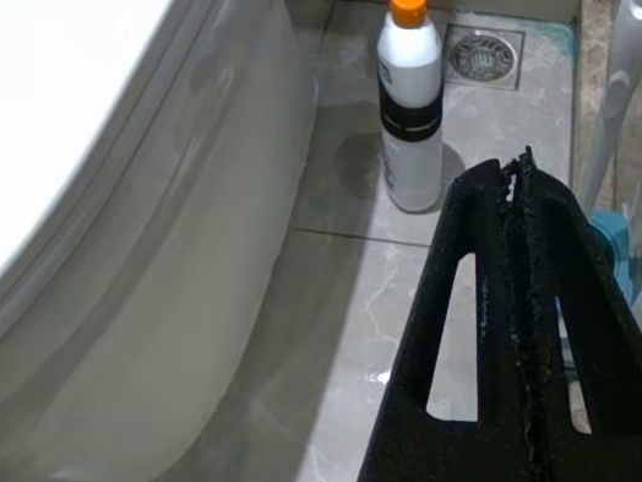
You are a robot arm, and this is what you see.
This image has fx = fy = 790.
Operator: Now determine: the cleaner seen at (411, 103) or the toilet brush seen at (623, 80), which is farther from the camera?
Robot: Probably the cleaner.
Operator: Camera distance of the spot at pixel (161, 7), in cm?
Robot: I'd say 46.2 centimeters.
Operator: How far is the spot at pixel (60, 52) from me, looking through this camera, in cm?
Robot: Roughly 43.8 centimeters from the viewpoint.
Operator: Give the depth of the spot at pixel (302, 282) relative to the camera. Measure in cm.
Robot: Estimated at 85.9 centimeters.
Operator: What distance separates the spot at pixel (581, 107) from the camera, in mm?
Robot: The camera is 891 millimeters from the spot at pixel (581, 107).
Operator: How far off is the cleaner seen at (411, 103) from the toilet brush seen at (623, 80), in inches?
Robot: Estimated: 12.0 inches.
